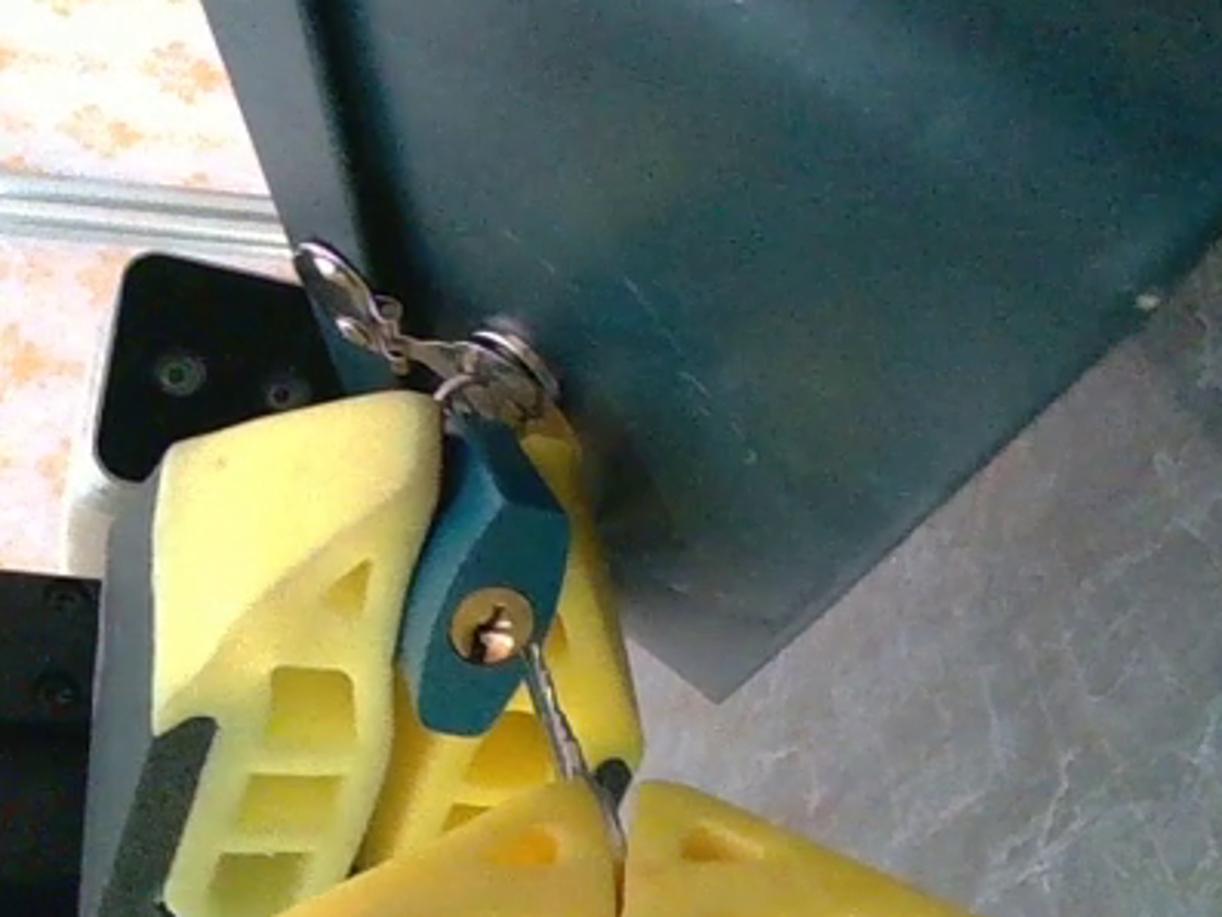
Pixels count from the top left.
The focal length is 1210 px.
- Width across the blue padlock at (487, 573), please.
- 1.3 cm.
